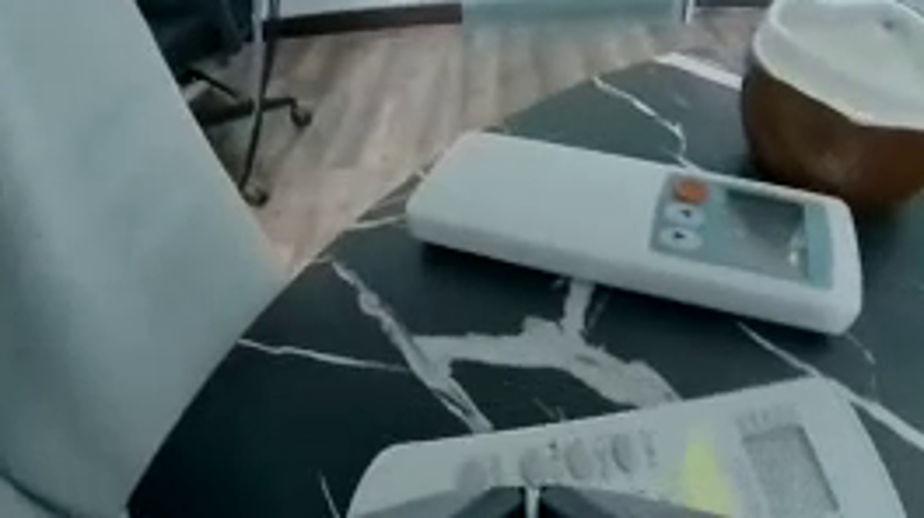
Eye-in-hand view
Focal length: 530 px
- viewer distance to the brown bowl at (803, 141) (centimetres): 19.0
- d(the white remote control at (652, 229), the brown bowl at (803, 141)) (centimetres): 7.3
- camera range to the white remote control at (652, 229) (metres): 0.180
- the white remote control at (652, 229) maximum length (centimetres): 16.2
